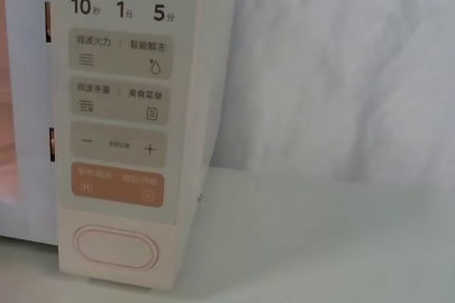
Q1. i need the depth for the button at x=114, y=249
Use cm. Digits only.
A1. 29.3

Q2. Estimate the actual length of the button at x=114, y=249. Use cm. Digits only.
A2. 5.7

